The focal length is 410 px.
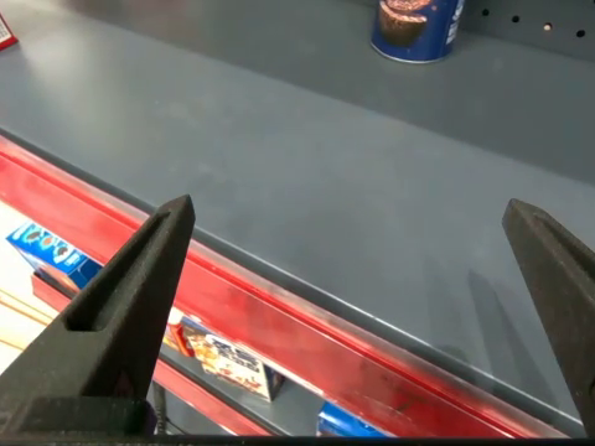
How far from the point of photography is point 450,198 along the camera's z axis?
0.238 m

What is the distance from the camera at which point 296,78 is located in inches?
11.84

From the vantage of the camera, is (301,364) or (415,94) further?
(415,94)

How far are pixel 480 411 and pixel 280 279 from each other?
0.107m

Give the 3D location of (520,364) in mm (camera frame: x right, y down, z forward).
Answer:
(101, 64, 177)

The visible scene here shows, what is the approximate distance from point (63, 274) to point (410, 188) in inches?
20.97

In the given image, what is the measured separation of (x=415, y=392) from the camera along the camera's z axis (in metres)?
0.176

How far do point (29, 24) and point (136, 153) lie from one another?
0.199m

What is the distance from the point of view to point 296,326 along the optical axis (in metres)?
0.196

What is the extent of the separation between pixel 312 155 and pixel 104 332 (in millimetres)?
195

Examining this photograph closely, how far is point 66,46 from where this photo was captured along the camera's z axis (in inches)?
12.88

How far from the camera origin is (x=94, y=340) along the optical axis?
0.249 ft

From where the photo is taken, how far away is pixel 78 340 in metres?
0.076

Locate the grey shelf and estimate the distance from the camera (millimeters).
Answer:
[361,136], 268 millimeters

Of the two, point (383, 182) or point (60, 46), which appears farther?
point (60, 46)

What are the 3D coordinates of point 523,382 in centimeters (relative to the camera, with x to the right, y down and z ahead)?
(10.0, 7.0, 17.2)

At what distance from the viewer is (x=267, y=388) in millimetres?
510

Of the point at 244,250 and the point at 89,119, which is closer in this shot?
the point at 244,250
